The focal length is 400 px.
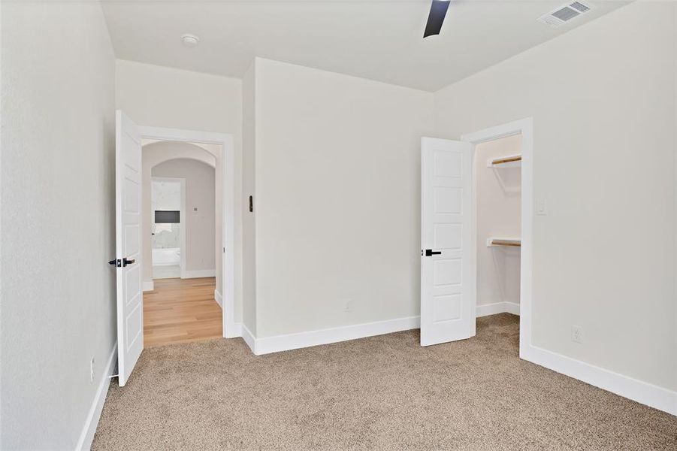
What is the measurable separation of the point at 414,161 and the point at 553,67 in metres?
1.60

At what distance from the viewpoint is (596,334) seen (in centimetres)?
292

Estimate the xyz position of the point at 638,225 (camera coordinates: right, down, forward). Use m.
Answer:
(2.00, 0.00, 2.67)

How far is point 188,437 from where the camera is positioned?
7.27 feet

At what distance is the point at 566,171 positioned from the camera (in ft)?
10.2

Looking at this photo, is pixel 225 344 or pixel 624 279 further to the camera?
pixel 225 344

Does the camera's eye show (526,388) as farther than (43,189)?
Yes

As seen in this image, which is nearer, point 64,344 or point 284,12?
point 64,344

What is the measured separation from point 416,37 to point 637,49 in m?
1.51

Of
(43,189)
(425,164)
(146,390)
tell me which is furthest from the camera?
(425,164)

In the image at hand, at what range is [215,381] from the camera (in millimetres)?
2988

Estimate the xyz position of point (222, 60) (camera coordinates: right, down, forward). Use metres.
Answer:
(-1.06, -1.50, 3.63)

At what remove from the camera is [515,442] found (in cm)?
216

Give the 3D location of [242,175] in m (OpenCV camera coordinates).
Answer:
(-0.99, -0.51, 4.10)

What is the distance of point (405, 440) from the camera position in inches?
85.6

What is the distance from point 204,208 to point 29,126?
25.8 feet

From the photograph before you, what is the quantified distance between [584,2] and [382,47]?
58.0 inches

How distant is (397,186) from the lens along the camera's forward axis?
433 centimetres

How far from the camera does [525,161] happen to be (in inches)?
135

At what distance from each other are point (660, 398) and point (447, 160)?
243cm

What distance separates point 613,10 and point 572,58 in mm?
375

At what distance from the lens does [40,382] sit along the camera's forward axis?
1.36 meters

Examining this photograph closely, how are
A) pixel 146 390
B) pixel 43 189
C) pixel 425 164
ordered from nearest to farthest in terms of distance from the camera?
pixel 43 189, pixel 146 390, pixel 425 164
